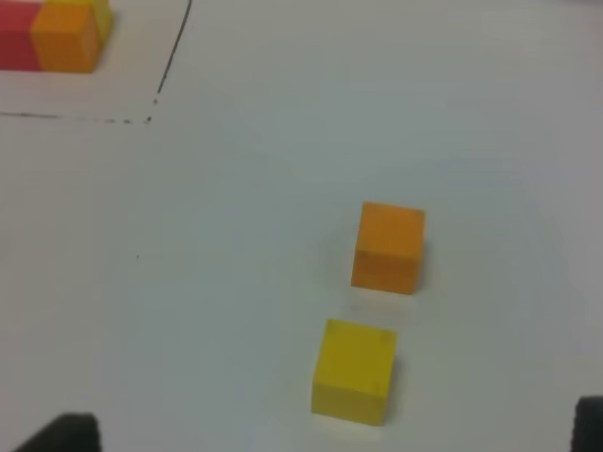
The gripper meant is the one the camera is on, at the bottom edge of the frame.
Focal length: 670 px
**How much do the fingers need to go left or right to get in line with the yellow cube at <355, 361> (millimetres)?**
30 millimetres to the right, more or less.

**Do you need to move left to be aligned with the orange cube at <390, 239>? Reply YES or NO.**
NO

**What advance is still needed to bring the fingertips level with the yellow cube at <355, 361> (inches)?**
Still 8.6 inches.

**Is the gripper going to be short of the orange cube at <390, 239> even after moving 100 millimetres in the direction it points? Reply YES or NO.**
YES

